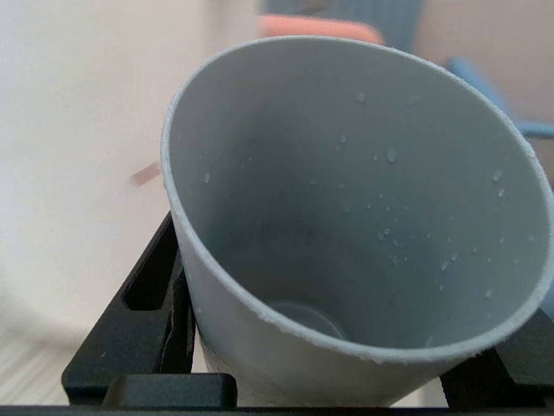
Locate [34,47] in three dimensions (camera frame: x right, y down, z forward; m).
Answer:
(-0.108, -0.072, 0.168)

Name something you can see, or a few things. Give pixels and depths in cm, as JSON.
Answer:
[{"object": "cup", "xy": [356, 203], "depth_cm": 12.9}]

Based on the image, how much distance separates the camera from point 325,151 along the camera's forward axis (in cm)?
12.4

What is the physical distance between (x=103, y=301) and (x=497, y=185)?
0.252 m

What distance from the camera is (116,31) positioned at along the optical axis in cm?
17.3

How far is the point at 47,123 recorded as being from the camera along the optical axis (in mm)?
188

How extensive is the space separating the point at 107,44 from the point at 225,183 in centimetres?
10.7

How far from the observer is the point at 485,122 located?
0.287ft

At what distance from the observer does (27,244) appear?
239 mm

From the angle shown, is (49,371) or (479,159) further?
(49,371)

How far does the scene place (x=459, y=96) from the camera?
9.2 cm

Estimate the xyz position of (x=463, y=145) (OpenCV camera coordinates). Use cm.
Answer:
(4.6, -1.5, 9.3)

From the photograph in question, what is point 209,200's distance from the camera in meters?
0.112

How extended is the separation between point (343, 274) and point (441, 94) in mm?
79

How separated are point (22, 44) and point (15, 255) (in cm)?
14.8

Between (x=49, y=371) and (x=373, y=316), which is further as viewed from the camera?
(x=49, y=371)

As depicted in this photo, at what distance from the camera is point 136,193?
0.717ft

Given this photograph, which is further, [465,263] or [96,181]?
[96,181]
